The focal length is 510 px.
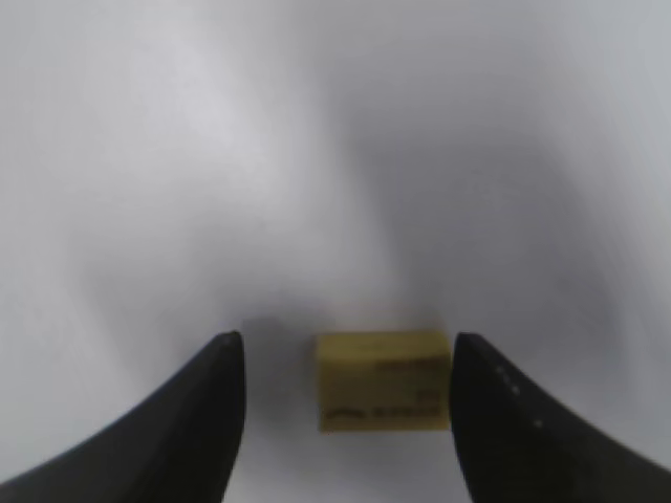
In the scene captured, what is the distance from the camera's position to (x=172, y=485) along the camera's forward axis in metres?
0.074

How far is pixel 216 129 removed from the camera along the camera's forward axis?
118 millimetres

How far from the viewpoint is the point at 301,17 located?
0.112 m

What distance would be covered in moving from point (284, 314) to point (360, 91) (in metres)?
0.058

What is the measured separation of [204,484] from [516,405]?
5.5 cm

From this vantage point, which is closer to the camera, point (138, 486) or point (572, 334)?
point (138, 486)

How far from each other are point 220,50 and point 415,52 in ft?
0.140

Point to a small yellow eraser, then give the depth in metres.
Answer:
[380, 380], 0.124 metres

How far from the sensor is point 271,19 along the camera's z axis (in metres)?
0.112

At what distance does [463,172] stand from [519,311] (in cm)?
3.9

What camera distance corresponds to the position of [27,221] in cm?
12.4

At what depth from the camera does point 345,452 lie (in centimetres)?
14.2

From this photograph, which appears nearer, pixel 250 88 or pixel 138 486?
pixel 138 486

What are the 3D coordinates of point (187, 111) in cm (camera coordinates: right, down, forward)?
(-3.4, -2.7, 11.7)

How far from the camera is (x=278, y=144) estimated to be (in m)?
0.119

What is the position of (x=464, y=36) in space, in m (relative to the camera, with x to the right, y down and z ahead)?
(0.028, -0.043, 0.113)

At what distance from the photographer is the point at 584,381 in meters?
0.136
